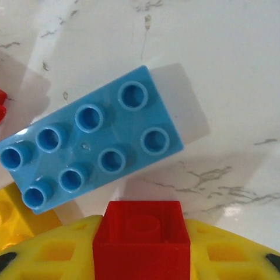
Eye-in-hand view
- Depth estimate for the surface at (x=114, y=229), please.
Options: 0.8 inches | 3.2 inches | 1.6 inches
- 3.2 inches
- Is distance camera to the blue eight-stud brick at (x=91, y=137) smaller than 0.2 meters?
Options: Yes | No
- Yes
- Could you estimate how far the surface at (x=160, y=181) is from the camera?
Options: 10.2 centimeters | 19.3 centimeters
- 10.2 centimeters
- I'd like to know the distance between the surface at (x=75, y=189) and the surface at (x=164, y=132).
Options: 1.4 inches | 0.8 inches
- 1.4 inches
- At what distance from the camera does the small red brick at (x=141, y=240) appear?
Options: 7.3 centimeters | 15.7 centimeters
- 7.3 centimeters
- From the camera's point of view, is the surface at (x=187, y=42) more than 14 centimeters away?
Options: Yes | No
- No
